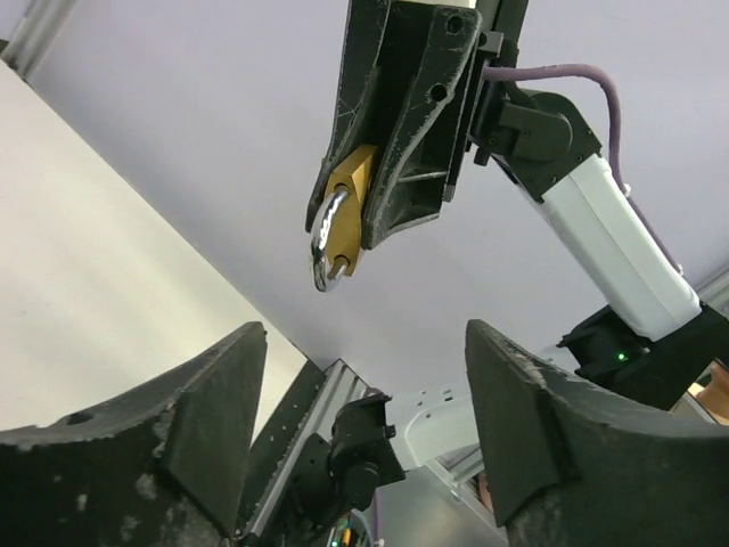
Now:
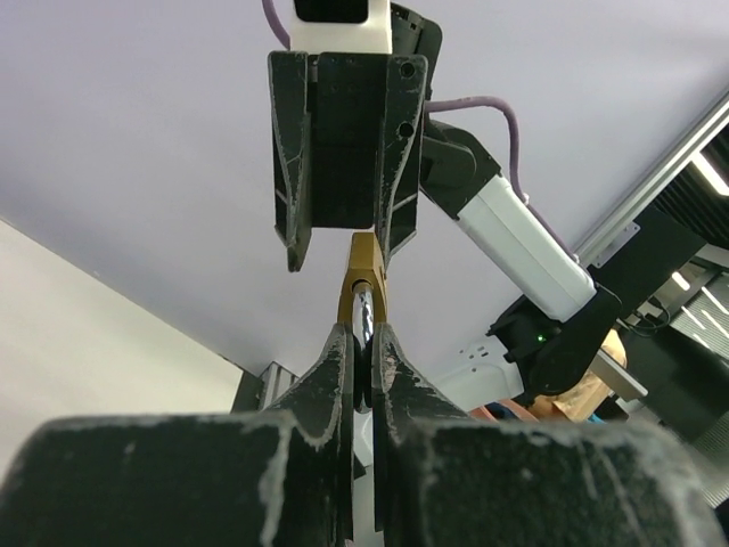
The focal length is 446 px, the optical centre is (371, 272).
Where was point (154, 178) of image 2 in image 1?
[258, 162]
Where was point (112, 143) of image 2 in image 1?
[228, 126]
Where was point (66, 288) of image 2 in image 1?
[164, 248]
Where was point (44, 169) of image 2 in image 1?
[170, 144]
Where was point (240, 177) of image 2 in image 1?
hidden
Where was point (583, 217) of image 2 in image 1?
[709, 256]
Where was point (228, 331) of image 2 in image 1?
[302, 319]
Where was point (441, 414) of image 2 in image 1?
on the gripper
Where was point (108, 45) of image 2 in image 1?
[240, 38]
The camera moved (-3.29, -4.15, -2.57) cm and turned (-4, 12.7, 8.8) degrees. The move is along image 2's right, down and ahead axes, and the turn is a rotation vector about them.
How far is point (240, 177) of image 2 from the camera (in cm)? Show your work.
Match in image 1: hidden, so can't triangulate
Estimated depth ≈ 68.5 cm
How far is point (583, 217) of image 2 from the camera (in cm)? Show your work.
Match in image 1: (709, 256)
Lens distortion: small
Without the rotation = (709, 256) rotated by (4, -12.7, -8.8) degrees = (568, 190)
Parallax in y = 190 - 217 = -27 px
Pixels from centre = 190 - 272 = -82 px
Depth = (focal length · move down - pixels from centre · move ahead) / parallax = (446 · (-4.15) - (-82) · (-2.57)) / (-27) = (-1850.9 - 210.74) / (-27) = -2061.64 / (-27) = 76.4 cm
